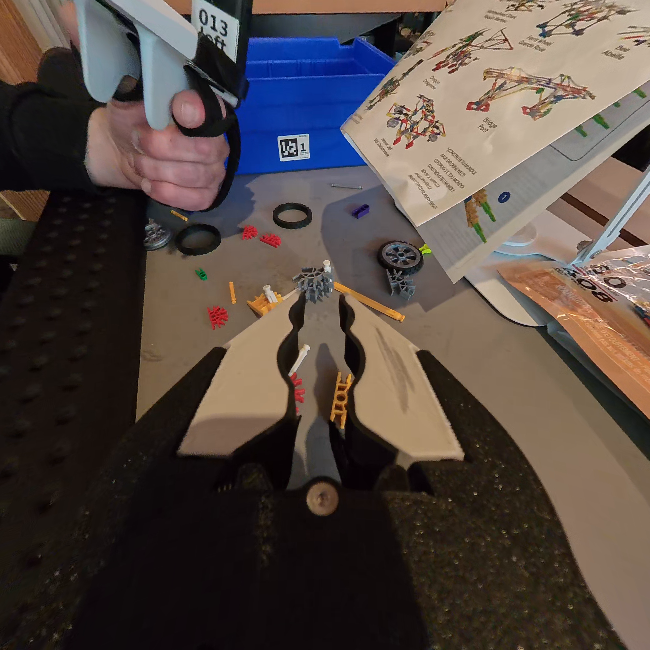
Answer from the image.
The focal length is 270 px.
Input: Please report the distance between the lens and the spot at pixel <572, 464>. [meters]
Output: 0.170
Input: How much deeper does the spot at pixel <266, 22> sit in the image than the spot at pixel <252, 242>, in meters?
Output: 0.292
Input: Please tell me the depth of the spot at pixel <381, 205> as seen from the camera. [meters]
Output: 0.339
